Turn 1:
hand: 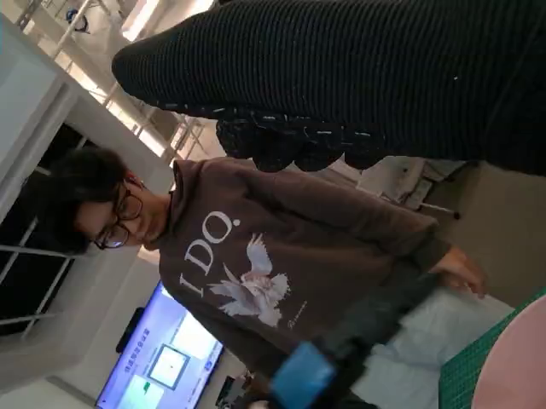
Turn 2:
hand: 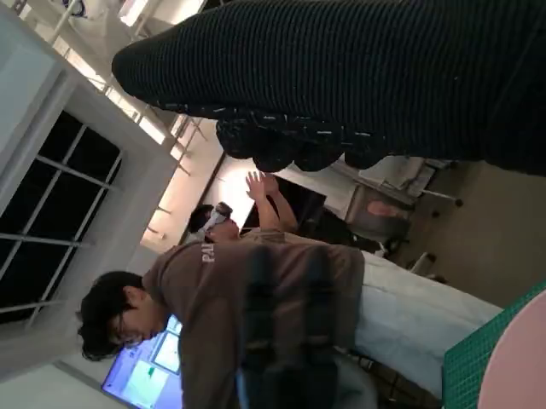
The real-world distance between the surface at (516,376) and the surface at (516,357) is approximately 0.5 inches.
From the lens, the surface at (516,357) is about 10.0 inches away.
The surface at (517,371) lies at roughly 10.0 inches from the camera.
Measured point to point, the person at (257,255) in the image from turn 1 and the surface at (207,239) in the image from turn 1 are 4.2 inches apart.
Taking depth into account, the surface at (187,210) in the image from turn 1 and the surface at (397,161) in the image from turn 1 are 107.0 inches apart.
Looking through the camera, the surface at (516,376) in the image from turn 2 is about 10.0 inches away.
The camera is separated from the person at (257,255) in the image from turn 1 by 24.5 inches.
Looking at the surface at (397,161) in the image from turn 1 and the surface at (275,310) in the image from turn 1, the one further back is the surface at (397,161) in the image from turn 1.
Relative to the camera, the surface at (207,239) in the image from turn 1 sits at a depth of 26.0 inches.
